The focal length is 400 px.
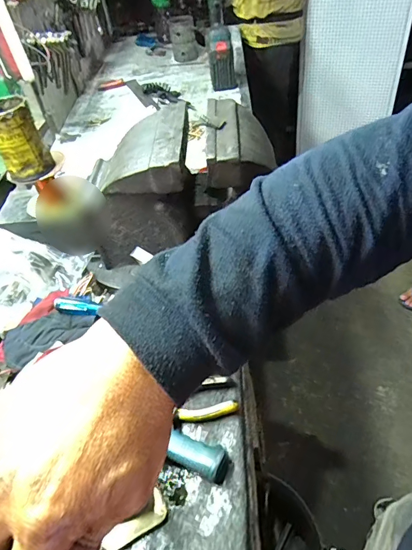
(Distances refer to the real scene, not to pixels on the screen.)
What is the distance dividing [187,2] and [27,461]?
8.336ft

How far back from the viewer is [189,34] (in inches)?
54.74

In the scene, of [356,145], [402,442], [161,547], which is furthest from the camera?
[402,442]

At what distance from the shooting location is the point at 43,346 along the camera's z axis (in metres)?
0.680

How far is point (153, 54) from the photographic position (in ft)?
5.024

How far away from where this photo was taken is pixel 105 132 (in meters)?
1.184

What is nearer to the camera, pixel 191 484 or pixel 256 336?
pixel 256 336

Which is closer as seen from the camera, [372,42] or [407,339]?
[407,339]

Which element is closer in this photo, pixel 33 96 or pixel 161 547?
pixel 161 547

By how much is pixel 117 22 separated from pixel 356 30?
51.52 inches

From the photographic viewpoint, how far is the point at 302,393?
1.443 metres

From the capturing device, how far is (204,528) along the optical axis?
0.508m

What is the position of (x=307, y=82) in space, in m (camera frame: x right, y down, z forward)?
(0.522, -0.986, 1.971)

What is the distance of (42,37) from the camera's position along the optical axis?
3.185 feet

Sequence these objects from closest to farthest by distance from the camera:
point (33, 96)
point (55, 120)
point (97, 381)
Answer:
1. point (97, 381)
2. point (33, 96)
3. point (55, 120)

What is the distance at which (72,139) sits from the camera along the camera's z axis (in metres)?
1.153

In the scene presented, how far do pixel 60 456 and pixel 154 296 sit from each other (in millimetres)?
86

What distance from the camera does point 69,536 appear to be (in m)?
0.192

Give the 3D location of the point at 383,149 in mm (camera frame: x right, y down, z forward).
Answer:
(103, -73, 224)

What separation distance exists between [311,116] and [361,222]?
214.5 cm

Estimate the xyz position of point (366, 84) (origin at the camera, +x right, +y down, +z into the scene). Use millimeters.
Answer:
(819, -968, 1953)

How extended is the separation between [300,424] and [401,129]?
1.305 meters

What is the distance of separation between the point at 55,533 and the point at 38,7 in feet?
4.227
